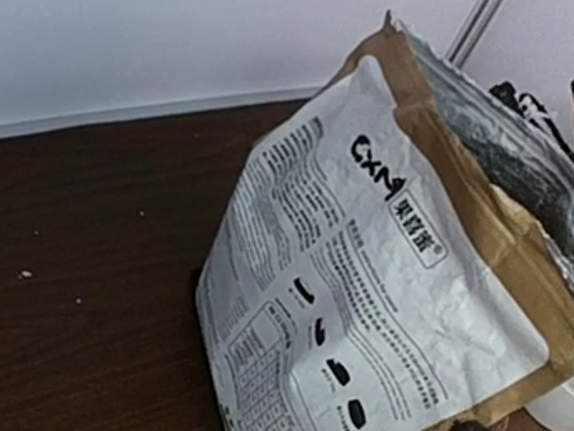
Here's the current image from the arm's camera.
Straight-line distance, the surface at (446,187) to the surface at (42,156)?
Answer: around 45.3 cm
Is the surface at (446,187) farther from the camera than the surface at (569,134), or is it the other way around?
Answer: the surface at (569,134)
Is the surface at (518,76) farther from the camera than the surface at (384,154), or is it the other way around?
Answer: the surface at (518,76)
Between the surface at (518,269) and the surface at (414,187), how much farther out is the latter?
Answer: around 3.8 cm
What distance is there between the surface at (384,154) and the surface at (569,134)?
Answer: around 68.4 cm
